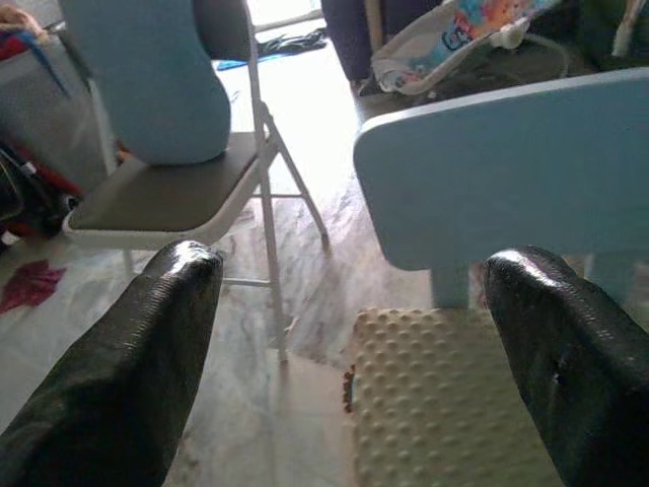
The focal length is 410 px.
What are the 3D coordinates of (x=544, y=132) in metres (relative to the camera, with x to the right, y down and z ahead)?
(0.199, -0.101, 0.381)

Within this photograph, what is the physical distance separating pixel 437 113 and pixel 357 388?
29.6cm

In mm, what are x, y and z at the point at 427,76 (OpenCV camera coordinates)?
(300, -502, 1258)

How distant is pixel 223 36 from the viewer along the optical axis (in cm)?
77.9

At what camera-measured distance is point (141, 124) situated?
0.849 metres

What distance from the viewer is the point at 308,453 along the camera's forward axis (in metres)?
0.817

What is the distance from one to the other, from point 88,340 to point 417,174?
38.0 centimetres

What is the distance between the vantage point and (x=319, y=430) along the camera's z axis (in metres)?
0.839

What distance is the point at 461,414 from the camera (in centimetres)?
39.9

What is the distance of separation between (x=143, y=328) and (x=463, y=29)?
165.0 centimetres

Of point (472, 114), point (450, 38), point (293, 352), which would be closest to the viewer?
point (472, 114)

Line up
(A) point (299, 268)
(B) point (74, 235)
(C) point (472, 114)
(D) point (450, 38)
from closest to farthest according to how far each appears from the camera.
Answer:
(C) point (472, 114), (B) point (74, 235), (A) point (299, 268), (D) point (450, 38)

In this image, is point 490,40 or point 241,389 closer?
point 241,389

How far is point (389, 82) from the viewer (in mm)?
1345

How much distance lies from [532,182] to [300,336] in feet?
2.316

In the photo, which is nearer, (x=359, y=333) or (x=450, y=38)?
(x=359, y=333)

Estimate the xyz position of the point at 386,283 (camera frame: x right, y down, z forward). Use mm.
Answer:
(146, 106, 1045)

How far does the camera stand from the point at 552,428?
7.3 centimetres

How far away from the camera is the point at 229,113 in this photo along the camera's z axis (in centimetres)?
85.3

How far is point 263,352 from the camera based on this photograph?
3.230 ft

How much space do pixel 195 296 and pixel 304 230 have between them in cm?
115.9

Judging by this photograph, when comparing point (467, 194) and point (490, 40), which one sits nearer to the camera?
point (467, 194)

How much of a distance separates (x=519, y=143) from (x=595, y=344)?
0.371 m
